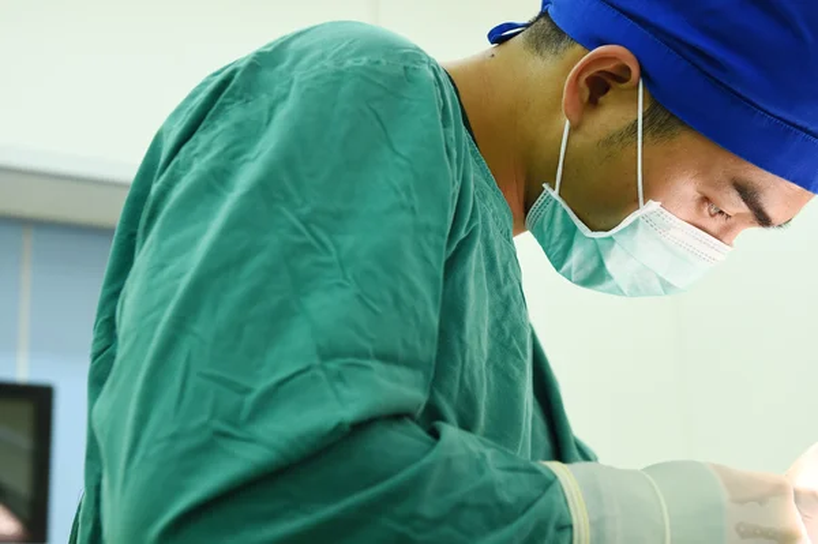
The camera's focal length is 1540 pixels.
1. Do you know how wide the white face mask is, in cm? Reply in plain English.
My estimate is 15 cm.
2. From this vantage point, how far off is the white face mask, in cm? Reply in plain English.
110 cm.
